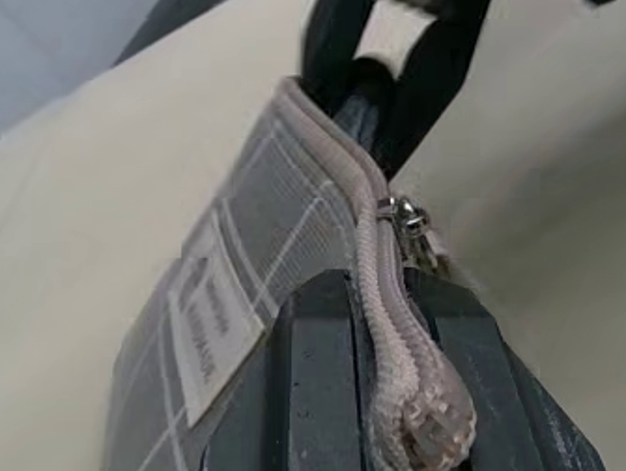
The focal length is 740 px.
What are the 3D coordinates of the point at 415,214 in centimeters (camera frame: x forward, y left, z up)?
(10.6, -1.5, 0.3)

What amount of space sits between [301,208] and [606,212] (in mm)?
112

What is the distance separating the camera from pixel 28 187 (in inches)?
22.20

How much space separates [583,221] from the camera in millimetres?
214

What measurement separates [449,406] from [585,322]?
135mm

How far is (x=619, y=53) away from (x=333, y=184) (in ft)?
0.638

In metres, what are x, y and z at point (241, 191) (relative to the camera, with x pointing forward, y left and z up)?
(0.176, 0.017, 0.010)

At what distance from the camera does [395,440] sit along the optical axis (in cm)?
6.3

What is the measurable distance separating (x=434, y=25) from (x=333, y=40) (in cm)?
2.9

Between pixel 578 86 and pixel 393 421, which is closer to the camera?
pixel 393 421

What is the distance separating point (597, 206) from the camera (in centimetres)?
21.6

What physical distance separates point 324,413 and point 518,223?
174 mm

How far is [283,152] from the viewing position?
158 millimetres

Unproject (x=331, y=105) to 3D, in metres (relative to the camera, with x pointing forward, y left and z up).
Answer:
(0.208, -0.005, 0.036)

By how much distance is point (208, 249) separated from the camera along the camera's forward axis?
0.608 feet

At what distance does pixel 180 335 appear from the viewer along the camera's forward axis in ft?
0.598

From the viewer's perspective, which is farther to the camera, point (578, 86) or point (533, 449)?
point (578, 86)

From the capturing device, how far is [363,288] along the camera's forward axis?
0.081m

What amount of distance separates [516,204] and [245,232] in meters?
0.105

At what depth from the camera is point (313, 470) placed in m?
0.061
